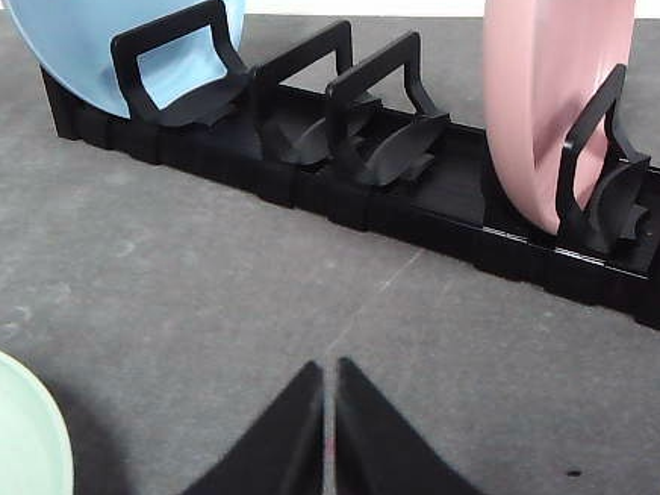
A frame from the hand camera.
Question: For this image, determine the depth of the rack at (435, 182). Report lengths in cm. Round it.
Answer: 41

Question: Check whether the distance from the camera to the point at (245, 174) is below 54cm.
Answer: Yes

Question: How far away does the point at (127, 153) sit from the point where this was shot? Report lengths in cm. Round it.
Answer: 45

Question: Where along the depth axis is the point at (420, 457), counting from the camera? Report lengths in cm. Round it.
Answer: 9

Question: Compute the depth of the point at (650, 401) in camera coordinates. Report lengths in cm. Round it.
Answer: 27

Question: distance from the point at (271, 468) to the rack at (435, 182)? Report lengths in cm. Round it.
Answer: 34

